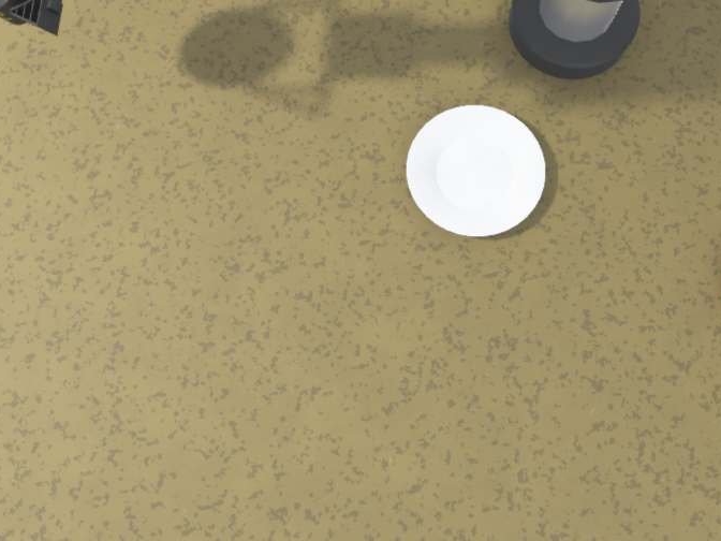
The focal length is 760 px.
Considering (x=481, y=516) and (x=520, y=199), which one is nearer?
(x=481, y=516)

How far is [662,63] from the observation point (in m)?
0.864

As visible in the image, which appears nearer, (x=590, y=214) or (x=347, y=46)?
(x=590, y=214)

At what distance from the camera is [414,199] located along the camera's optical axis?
32.40 inches

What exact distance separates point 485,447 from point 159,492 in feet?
1.110

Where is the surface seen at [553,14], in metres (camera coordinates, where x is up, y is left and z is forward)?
(0.277, -0.208, 0.814)

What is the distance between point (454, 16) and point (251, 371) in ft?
1.548

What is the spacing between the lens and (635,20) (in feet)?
2.752

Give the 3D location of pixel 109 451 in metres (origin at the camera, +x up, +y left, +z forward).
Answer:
(-0.188, 0.260, 0.791)

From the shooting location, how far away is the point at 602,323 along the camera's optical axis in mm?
801

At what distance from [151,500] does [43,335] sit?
0.214m

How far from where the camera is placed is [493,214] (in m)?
0.822

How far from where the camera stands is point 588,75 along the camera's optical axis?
0.853m

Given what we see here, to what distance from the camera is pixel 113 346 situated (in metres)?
0.815

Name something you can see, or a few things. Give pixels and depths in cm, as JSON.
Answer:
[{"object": "plate", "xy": [475, 171], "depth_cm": 83.9}]

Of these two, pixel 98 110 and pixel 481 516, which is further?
pixel 98 110

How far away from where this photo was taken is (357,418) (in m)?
0.788

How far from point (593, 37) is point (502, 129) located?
141 mm
